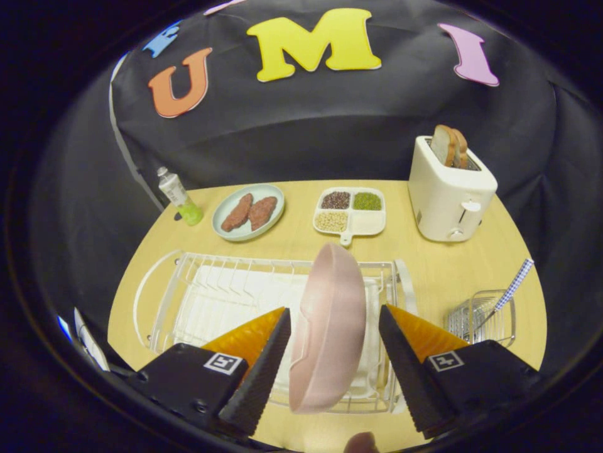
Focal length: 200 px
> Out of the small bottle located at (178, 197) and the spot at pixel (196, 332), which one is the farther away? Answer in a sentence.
Between the small bottle located at (178, 197) and the spot at pixel (196, 332), the object deeper in the scene is the small bottle located at (178, 197).
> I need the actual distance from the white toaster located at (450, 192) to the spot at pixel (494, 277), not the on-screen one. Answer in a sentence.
distance from the white toaster located at (450, 192) to the spot at pixel (494, 277) is roughly 0.224 m
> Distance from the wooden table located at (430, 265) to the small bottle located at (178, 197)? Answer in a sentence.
The real-world distance between the small bottle located at (178, 197) and the wooden table located at (430, 265) is approximately 0.619 m.
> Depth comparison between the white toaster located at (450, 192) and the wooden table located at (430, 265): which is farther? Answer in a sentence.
Between the white toaster located at (450, 192) and the wooden table located at (430, 265), the one lying at greater depth is the wooden table.
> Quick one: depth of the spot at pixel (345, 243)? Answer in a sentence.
The spot at pixel (345, 243) lies at roughly 0.382 m from the camera.
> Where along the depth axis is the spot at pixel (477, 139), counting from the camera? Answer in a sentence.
The z-distance from the camera to the spot at pixel (477, 139) is 0.380 m.
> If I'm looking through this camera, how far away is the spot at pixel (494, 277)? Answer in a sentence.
Seen from the camera, the spot at pixel (494, 277) lies at a depth of 0.240 m.
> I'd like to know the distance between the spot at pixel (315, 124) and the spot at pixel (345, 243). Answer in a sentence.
The spot at pixel (315, 124) and the spot at pixel (345, 243) sit about 0.389 m from each other.
